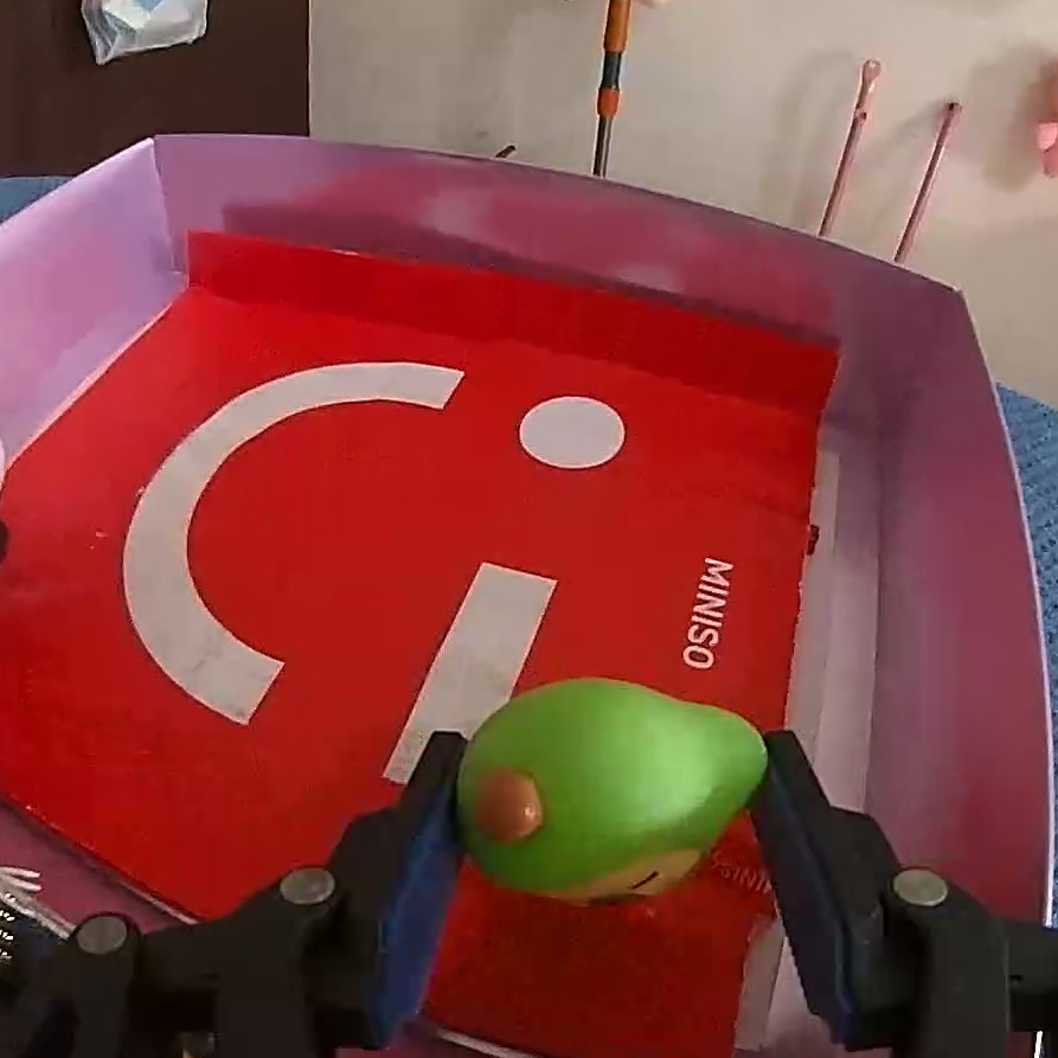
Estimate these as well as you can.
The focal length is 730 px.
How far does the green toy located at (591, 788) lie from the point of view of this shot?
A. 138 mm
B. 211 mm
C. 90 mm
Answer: C
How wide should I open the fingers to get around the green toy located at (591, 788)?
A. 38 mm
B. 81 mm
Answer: A
